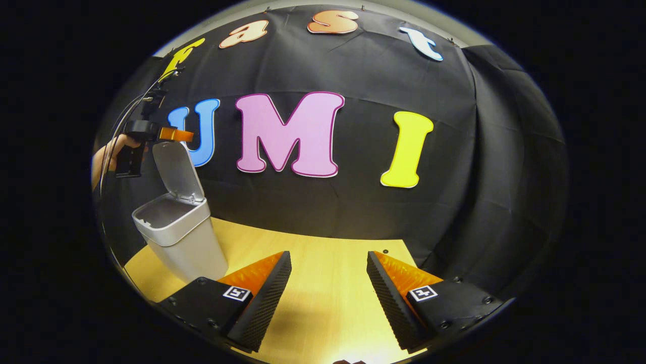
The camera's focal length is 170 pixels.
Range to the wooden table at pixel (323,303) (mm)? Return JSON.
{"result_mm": 353}
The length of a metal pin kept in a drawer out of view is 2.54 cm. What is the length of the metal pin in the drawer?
The metal pin is 2.54 cm long.
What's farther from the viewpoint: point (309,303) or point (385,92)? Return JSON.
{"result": "point (385,92)"}
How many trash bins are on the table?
Just one
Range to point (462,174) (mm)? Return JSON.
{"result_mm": 518}
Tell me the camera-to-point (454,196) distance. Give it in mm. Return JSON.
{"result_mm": 561}
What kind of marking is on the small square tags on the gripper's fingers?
Black-and-white marker pattern
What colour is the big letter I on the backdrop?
The letter I is yellow.
